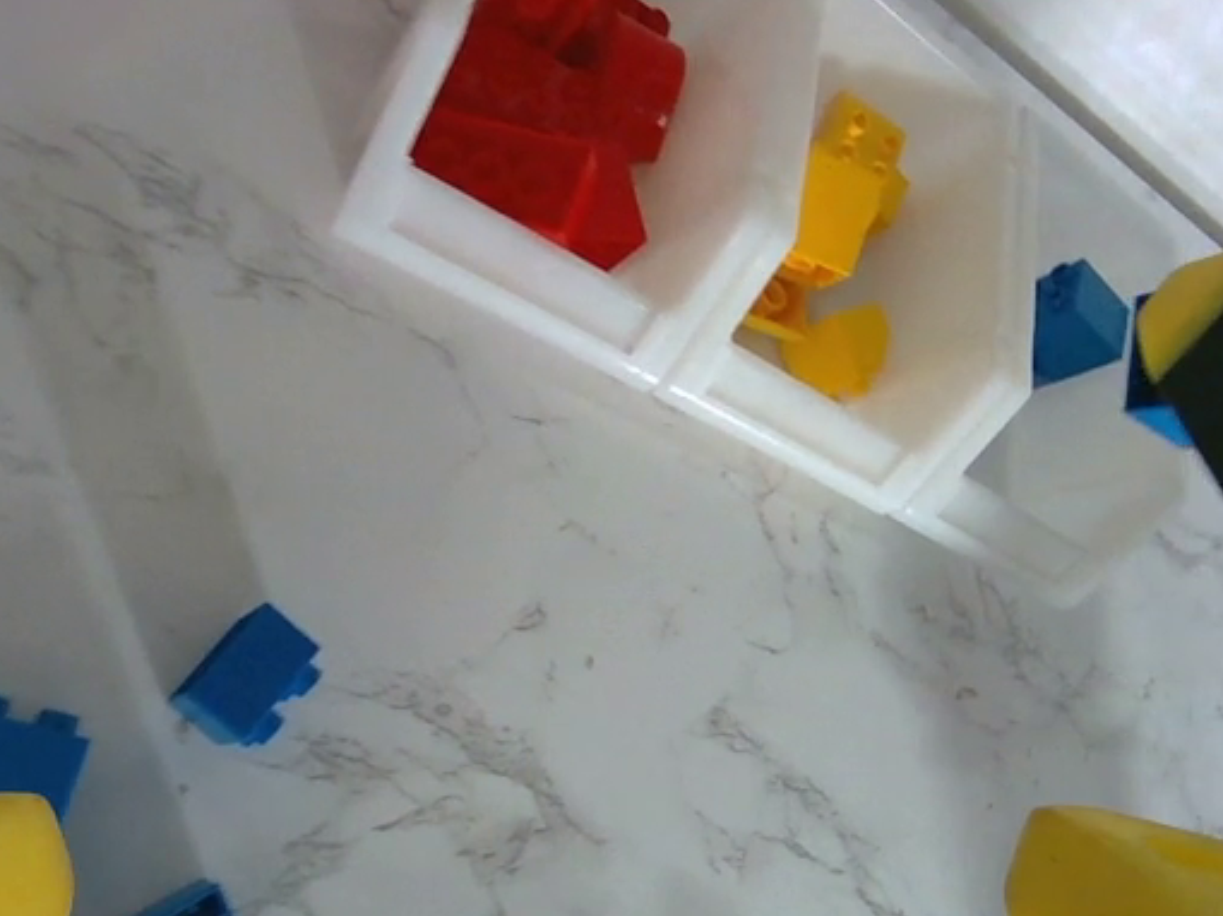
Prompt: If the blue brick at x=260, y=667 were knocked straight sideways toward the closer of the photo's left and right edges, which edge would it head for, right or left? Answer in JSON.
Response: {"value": "left"}

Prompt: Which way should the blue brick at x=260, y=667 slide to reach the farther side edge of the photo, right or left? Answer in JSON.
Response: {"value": "right"}

